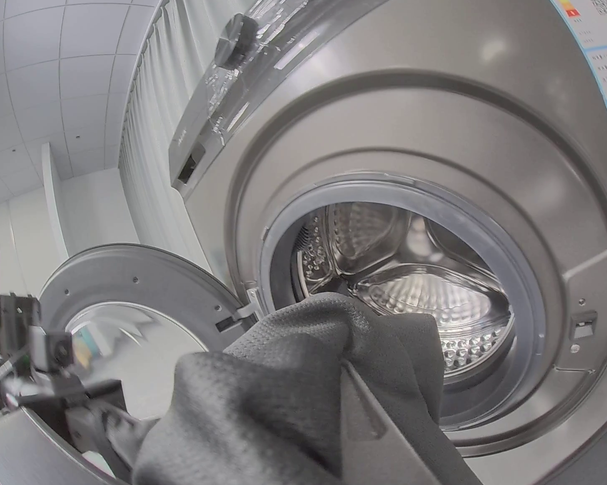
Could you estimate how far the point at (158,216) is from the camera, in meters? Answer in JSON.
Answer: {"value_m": 2.029}
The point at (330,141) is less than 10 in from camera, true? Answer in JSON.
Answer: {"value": true}
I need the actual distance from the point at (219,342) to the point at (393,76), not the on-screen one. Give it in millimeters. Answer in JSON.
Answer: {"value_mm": 369}
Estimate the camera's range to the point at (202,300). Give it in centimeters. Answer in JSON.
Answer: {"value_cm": 29.7}
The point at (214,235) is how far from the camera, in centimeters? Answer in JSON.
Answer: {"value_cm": 34.2}
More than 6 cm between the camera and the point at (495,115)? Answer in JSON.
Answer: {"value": true}
